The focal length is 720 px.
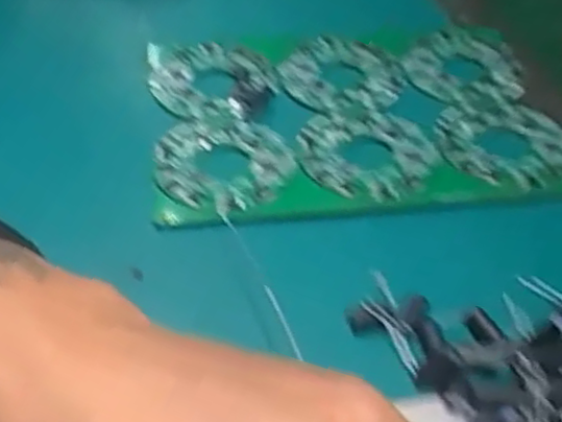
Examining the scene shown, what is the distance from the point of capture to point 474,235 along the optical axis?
1.065 ft

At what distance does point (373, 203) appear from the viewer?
1.111ft

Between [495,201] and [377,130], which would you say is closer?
[495,201]

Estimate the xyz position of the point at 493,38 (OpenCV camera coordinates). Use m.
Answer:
(0.127, -0.103, 0.434)

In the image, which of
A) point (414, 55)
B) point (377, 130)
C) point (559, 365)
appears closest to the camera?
point (559, 365)

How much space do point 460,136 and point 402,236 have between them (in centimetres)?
7.8

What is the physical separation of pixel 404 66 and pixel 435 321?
7.10 inches

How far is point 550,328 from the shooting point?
0.275 metres

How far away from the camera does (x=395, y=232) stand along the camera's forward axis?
1.074 feet

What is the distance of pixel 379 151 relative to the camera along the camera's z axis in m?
0.363

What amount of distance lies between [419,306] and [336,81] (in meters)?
0.168

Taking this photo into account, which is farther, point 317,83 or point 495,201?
point 317,83

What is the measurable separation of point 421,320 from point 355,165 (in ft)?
0.323

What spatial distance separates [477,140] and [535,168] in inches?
1.26

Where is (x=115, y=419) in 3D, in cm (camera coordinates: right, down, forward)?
(-3.7, 4.7, 16.3)

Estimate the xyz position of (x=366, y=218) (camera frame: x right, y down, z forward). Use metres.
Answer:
(0.039, 0.004, 0.333)

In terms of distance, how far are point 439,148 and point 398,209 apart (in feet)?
0.151

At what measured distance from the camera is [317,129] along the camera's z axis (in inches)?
14.85

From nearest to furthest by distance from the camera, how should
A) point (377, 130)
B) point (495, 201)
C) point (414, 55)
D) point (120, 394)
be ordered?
point (120, 394) < point (495, 201) < point (377, 130) < point (414, 55)

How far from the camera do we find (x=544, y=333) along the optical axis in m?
0.275

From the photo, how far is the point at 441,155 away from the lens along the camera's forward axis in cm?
36.0

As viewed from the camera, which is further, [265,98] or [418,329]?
[265,98]

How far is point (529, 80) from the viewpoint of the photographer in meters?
0.421
